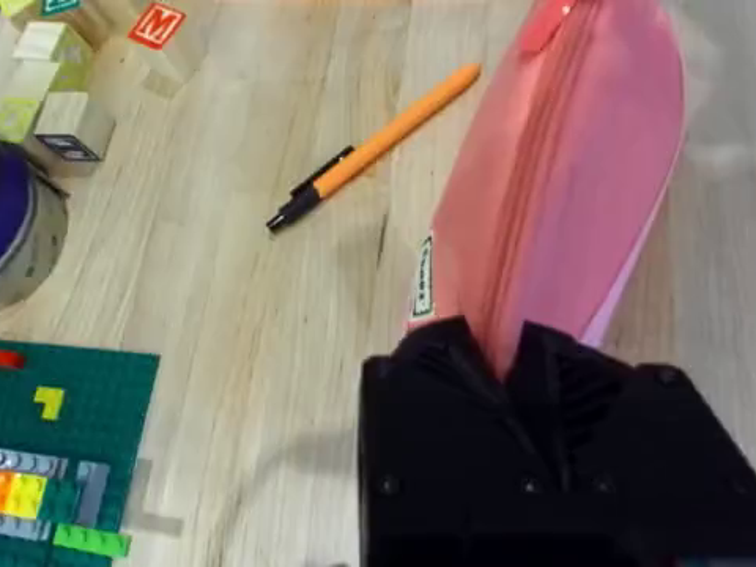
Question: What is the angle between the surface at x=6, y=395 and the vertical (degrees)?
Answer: 87

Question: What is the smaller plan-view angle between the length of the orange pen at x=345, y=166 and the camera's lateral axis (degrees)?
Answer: 36

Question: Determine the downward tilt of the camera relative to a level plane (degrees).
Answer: 68

